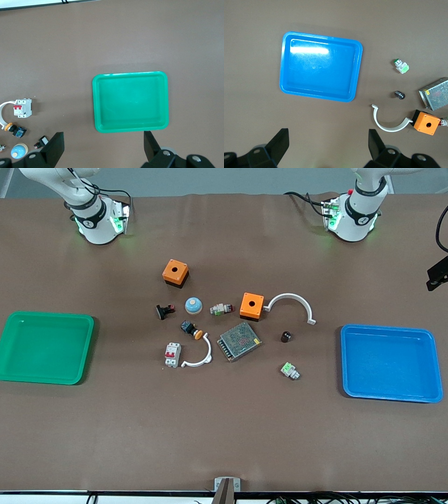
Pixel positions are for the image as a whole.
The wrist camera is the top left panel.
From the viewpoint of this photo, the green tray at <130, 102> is 62.6 centimeters away.
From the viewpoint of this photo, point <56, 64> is 61.3 centimeters away.
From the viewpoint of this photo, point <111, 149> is 63.8 centimeters away.
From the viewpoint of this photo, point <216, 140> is 64.0 centimeters away.
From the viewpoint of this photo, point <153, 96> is 62.6 centimeters away.
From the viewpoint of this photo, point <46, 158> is 11.2 centimeters away.
